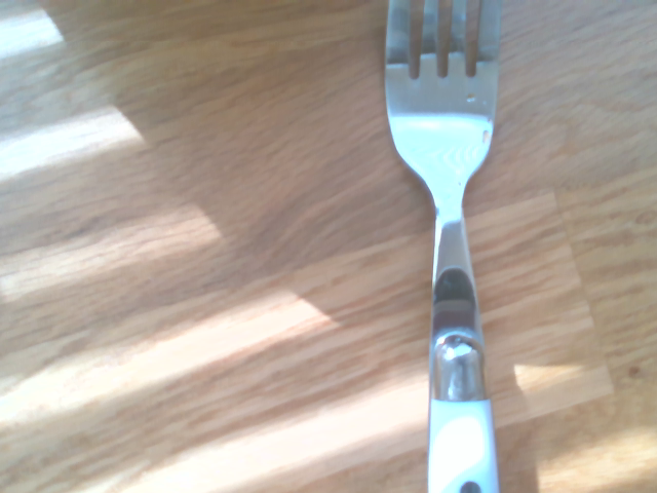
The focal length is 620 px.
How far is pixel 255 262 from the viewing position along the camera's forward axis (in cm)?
13.7

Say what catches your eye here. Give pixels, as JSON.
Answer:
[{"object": "fork", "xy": [449, 309]}]

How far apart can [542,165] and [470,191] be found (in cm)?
1.7

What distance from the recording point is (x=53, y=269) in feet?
0.443

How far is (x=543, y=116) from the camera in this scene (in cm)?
14.2

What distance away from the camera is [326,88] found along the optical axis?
0.139m

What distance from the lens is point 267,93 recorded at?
13.8 cm

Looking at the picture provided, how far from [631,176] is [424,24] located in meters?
0.058

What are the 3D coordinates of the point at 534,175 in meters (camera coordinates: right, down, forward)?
(0.046, -0.015, 0.141)

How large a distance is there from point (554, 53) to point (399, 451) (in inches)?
3.76

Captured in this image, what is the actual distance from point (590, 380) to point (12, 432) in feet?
0.414

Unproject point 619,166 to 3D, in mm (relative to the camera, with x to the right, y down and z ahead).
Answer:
(66, -17, 142)

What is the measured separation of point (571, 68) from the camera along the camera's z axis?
0.142m

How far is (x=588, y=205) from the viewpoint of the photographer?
0.142 m

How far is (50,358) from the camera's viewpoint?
0.134m
